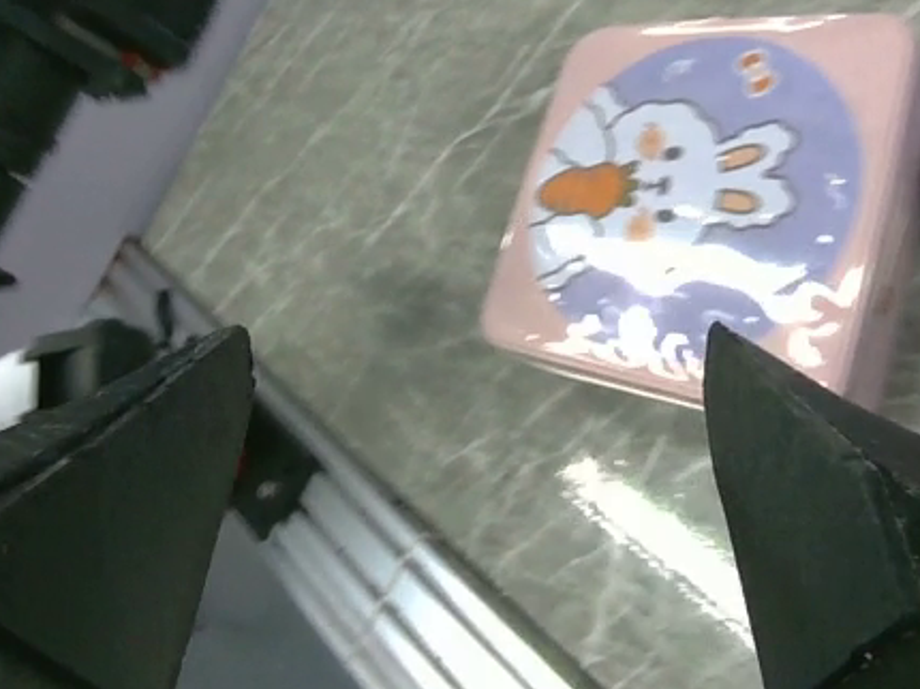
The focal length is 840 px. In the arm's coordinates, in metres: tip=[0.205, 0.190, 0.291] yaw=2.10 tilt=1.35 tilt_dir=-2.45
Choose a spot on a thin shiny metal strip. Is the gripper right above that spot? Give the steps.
Thin shiny metal strip: pixel (450, 672)
Going straight down, the gripper lands at: (899, 507)
Gap right in the picture ≈ -0.244 m
Gap up in the picture ≈ -0.069 m
Picture right, in the arm's axes = (cos(yaw), sin(yaw)) = (cos(2.10), sin(2.10)) = (-0.505, 0.863)
Picture up, in the arm's axes = (-sin(yaw), cos(yaw)) = (-0.863, -0.505)
Move = gap right × picture right + gap up × picture up = -0.244 × (-0.505, 0.863) + (-0.069) × (-0.863, -0.505) = (0.183, -0.176) m
Goal = tip + move = (0.205, 0.190) + (0.183, -0.176) = (0.388, 0.014) m
Distance to move = √(0.183² + (-0.176)²) = 0.254 m
Lined up (within 0.02 m)? 0.254 ≥ 0.02, so no
